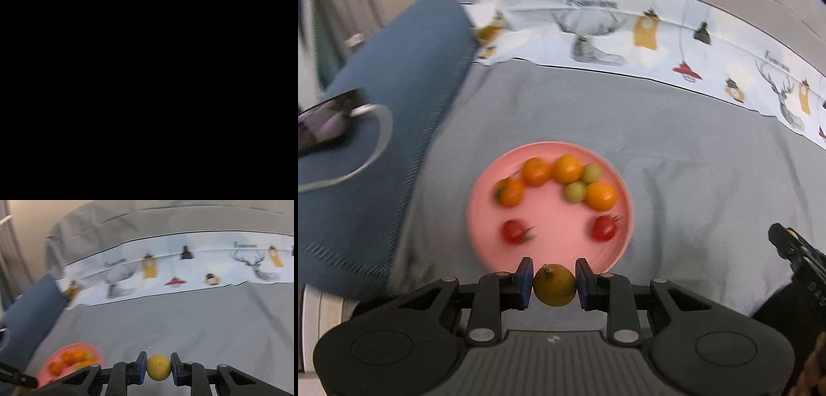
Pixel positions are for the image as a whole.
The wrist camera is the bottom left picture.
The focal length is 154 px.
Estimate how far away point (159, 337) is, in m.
0.38
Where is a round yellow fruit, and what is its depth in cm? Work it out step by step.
Position in the image: (158, 367)
Edge pixels: (158, 354), (158, 381)
Size in the image = 381 - 354 = 27 px
Physical size ≈ 2.2 cm
Depth = focal length × physical size / size in the image = 154 × 2.2 / 27 = 12.5 cm
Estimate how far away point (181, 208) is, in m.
0.52
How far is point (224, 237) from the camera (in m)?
0.57
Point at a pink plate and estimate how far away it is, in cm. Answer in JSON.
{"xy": [56, 357], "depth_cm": 34.6}
